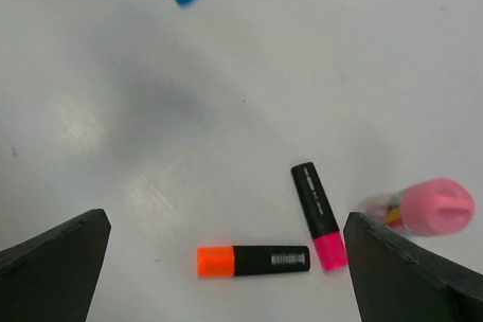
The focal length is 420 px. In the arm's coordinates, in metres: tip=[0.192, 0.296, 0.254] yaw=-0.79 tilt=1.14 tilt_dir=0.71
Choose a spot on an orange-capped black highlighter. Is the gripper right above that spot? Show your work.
Orange-capped black highlighter: at (252, 261)
Going straight down, the gripper lands at: (195, 256)
Error right in the image: about 0.051 m
Error up in the image: about -0.003 m
Image right, in the arm's axes = (cos(yaw), sin(yaw)) = (cos(-0.79), sin(-0.79)) = (0.704, -0.710)
Image up, in the arm's axes = (-sin(yaw), cos(yaw)) = (0.710, 0.704)
Move = error right * image right + error up * image up = 0.051 * (0.704, -0.710) + (-0.003) * (0.710, 0.704) = (0.034, -0.038) m
New position = tip + move = (0.192, 0.296) + (0.034, -0.038) = (0.226, 0.258) m
Distance to move = sqrt(0.034^2 + (-0.038)^2) = 0.051 m
Lined up (within 0.02 m)? 0.051 >= 0.02, so no
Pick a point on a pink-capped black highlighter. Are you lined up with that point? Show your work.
Pink-capped black highlighter: at (318, 216)
Going straight down, the gripper lands at: (195, 256)
Error right in the image: about 0.115 m
Error up in the image: about 0.039 m
Image right, in the arm's axes = (cos(yaw), sin(yaw)) = (cos(-0.79), sin(-0.79)) = (0.704, -0.710)
Image up, in the arm's axes = (-sin(yaw), cos(yaw)) = (0.710, 0.704)
Move = error right * image right + error up * image up = 0.115 * (0.704, -0.710) + 0.039 * (0.710, 0.704) = (0.109, -0.054) m
New position = tip + move = (0.192, 0.296) + (0.109, -0.054) = (0.301, 0.242) m
Distance to move = sqrt(0.109^2 + (-0.054)^2) = 0.122 m
Lined up (within 0.02 m)? 0.122 >= 0.02, so no
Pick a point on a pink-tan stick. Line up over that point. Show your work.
Pink-tan stick: at (422, 209)
Going straight down, the gripper lands at: (195, 256)
Error right in the image: about 0.158 m
Error up in the image: about 0.031 m
Image right, in the arm's axes = (cos(yaw), sin(yaw)) = (cos(-0.79), sin(-0.79)) = (0.704, -0.710)
Image up, in the arm's axes = (-sin(yaw), cos(yaw)) = (0.710, 0.704)
Move = error right * image right + error up * image up = 0.158 * (0.704, -0.710) + 0.031 * (0.710, 0.704) = (0.133, -0.090) m
New position = tip + move = (0.192, 0.296) + (0.133, -0.090) = (0.325, 0.206) m
Distance to move = sqrt(0.133^2 + (-0.090)^2) = 0.161 m
Lined up before the move (within 0.02 m)? 0.161 >= 0.02, so no
